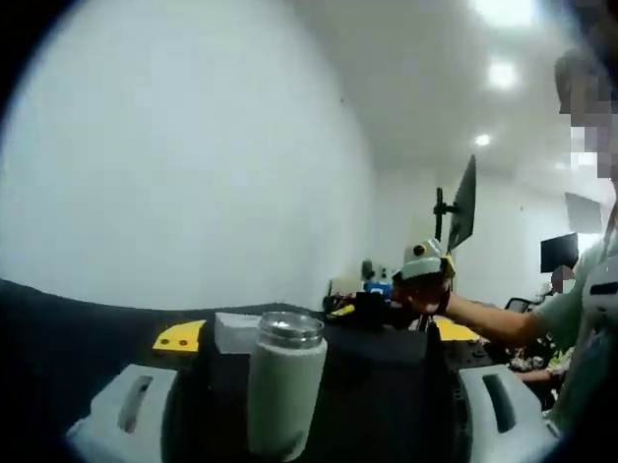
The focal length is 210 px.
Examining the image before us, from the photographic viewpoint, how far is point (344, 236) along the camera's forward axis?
1661 millimetres

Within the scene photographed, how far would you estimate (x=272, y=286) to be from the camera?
2.930 ft

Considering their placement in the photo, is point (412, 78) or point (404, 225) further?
point (404, 225)

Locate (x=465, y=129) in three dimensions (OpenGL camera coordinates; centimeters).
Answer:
(159.7, 105.4, -148.0)

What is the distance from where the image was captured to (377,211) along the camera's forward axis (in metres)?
2.538

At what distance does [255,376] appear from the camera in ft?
0.402

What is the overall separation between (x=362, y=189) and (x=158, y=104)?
192.5 centimetres

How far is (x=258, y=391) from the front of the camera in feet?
0.385

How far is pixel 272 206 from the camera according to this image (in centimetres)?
86.0

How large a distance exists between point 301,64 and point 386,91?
0.923m

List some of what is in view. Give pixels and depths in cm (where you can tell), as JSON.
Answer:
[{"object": "white box", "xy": [235, 331], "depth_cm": 33.8}, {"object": "black table", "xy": [83, 321]}]

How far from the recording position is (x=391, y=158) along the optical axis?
241.4 centimetres

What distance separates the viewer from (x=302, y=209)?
3.527 ft

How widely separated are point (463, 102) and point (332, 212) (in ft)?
5.284

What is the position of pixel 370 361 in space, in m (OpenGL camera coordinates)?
(0.140, -0.298, -0.396)

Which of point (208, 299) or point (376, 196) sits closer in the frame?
point (208, 299)

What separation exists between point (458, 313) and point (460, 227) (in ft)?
1.919

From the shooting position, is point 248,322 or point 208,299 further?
point 208,299
